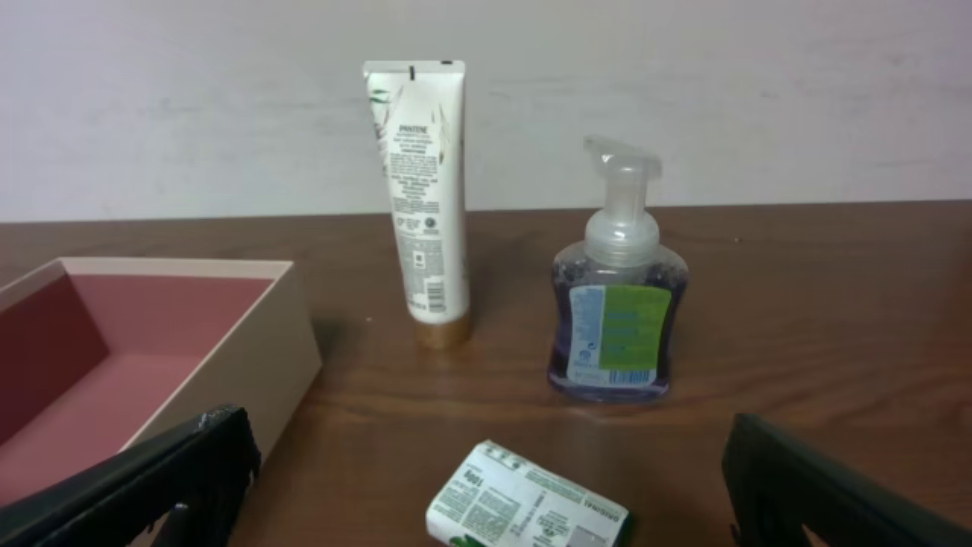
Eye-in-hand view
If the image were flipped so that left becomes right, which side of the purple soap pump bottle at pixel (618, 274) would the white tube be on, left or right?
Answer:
right
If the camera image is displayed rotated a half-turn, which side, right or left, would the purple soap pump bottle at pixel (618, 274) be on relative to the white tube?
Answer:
left
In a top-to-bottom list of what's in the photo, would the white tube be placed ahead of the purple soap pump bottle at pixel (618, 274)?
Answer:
yes
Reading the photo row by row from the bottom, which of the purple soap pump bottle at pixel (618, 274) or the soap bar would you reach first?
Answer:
the soap bar
